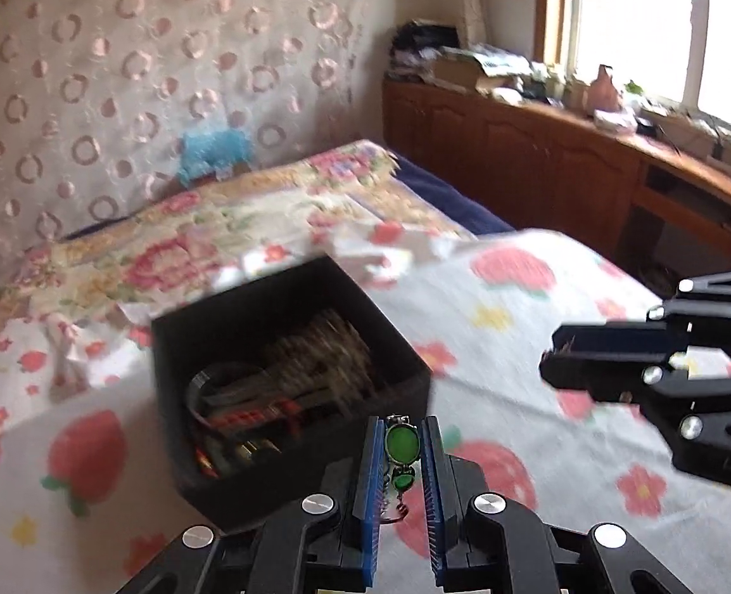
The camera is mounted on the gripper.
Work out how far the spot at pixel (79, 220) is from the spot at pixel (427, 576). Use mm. 2126
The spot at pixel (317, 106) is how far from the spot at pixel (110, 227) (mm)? 1246
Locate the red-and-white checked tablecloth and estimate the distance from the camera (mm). can't see any red-and-white checked tablecloth
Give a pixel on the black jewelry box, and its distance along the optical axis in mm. (302, 459), 160 mm
